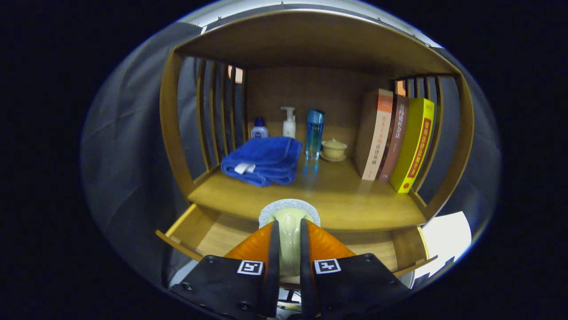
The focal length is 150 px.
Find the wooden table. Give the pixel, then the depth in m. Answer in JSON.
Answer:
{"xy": [355, 204], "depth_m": 0.276}

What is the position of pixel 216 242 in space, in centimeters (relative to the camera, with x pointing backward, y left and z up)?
(-27.5, 17.5, -21.4)

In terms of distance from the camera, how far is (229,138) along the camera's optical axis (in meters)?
0.44

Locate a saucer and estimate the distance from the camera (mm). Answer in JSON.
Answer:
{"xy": [330, 160], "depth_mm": 466}

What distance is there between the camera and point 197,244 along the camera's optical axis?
0.25m

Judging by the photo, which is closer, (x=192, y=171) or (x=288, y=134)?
(x=288, y=134)

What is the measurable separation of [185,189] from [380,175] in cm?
51.6

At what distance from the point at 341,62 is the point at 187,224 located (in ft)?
2.14

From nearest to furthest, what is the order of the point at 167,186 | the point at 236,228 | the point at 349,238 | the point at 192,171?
1. the point at 349,238
2. the point at 236,228
3. the point at 167,186
4. the point at 192,171

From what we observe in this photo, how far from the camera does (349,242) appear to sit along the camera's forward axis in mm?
276

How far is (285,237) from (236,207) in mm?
175

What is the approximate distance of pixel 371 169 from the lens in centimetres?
36.0

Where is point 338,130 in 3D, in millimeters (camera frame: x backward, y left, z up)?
(-500, -184, 149)

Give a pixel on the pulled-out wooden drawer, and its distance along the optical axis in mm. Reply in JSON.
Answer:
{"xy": [200, 233], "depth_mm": 270}

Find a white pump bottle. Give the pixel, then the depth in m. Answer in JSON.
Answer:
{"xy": [289, 122], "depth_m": 0.480}

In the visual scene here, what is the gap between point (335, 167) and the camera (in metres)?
0.45

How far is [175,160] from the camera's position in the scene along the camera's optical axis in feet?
0.77

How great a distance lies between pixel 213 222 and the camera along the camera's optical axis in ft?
1.07

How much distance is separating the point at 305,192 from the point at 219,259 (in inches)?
10.57

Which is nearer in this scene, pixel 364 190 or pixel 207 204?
pixel 207 204

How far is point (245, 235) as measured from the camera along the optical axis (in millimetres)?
307
